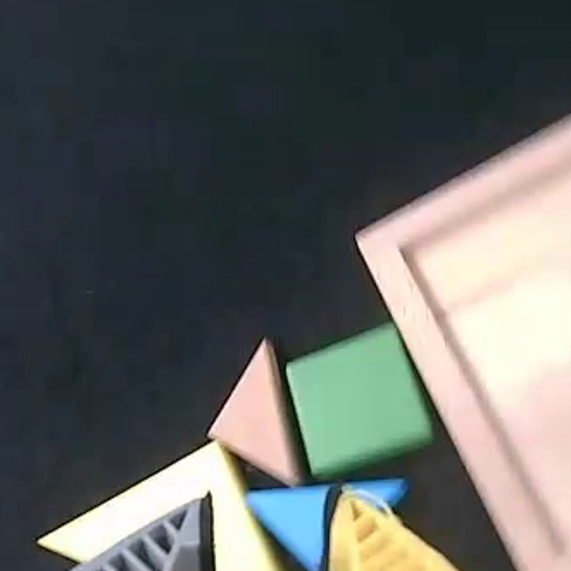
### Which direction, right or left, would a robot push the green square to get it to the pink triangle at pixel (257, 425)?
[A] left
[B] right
[A] left

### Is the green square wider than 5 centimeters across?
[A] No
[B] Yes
[A] No

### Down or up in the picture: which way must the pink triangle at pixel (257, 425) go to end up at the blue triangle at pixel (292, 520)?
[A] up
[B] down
[B] down

